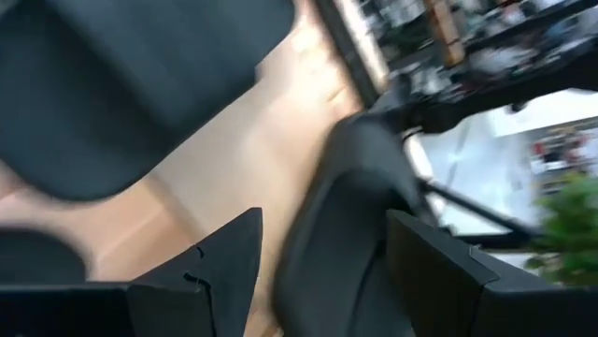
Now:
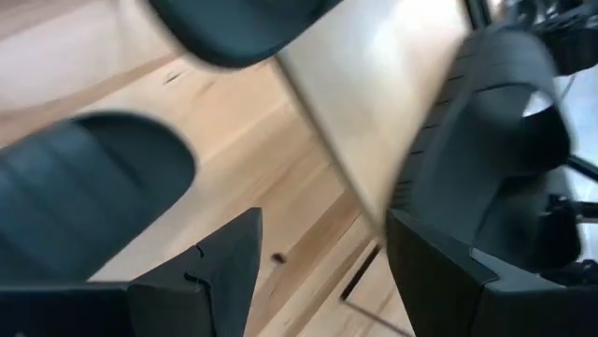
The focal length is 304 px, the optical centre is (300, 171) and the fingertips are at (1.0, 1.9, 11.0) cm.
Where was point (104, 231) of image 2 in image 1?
out of view
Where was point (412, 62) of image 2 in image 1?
[284, 154]
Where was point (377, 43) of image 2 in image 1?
[246, 144]
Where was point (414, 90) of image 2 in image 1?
[288, 178]
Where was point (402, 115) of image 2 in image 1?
[277, 201]
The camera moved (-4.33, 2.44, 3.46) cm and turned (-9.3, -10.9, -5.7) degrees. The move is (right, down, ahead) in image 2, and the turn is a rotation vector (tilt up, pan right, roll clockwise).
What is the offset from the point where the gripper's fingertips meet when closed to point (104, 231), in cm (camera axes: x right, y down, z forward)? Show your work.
Match in image 1: out of view, so can't triangulate
Depth by eye ~ 18.3 cm
Right of the camera ~ -12.0 cm
Down from the camera ~ 3.7 cm
From the fingertips = (right, down, depth) - fingertips = (-12.0, 3.7, 18.3) - (1.0, 1.9, 11.0) = (-13.0, 1.8, 7.3) cm
Between the fingers? no
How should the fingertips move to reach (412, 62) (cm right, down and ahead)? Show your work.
Match in image 1: (284, 154)
Lens distortion: small
Without the rotation = (284, 154) rotated by (9.3, 10.9, 5.7) degrees = (347, 105)
Parallax in x = 347 - 412 = -65 px
Pixels from centre = 347 - 300 = 47 px
Depth = (focal length * move right - pixels from centre * move ahead) / parallax = (304 * (-4.33) - 47 * 3.46) / (-65) = (-1316.32 - 162.62) / (-65) = -1478.94 / (-65) = 22.8 cm
Right of the camera = (x - centre x) * depth / focal length = (412 - 300) * 22.8 / 304 = 8.4 cm
Down from the camera = (y - centre y) * depth / focal length = (62 - 171) * 22.8 / 304 = -8.2 cm
From the fingertips = (right, down, depth) - fingertips = (8.4, -8.2, 22.8) - (1.0, 1.9, 11.0) = (7.4, -10.1, 11.8) cm
Between the fingers? no
